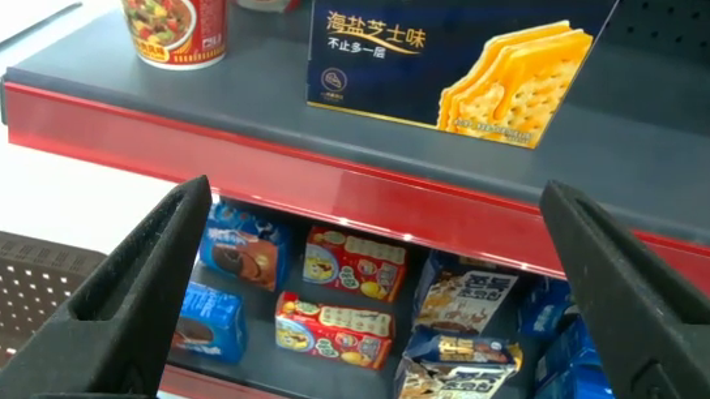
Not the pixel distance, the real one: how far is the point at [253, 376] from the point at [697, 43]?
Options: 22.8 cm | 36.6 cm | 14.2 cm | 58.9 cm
58.9 cm
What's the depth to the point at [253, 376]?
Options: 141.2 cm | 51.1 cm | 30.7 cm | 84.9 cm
51.1 cm
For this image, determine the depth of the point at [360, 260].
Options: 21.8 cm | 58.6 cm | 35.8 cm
58.6 cm
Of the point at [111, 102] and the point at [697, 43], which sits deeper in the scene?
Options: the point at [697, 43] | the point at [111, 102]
the point at [697, 43]
